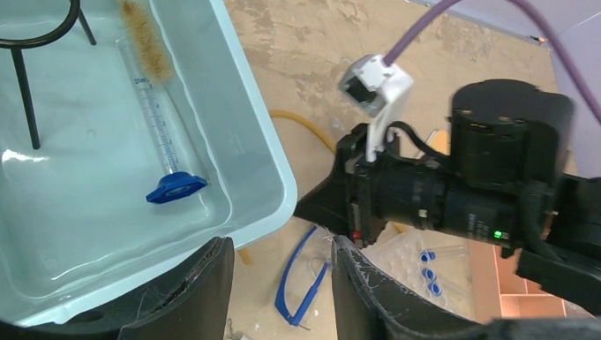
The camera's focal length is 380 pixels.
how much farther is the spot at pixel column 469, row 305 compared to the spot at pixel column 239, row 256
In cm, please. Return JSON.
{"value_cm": 13.3}
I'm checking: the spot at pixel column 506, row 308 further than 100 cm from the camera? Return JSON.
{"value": false}
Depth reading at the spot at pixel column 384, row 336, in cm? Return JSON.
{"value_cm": 6.1}
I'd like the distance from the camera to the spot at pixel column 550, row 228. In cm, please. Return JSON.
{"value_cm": 24.8}
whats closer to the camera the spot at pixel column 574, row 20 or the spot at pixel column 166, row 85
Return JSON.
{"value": "spot at pixel column 166, row 85"}
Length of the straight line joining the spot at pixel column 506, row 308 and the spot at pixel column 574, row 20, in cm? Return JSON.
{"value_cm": 63.3}
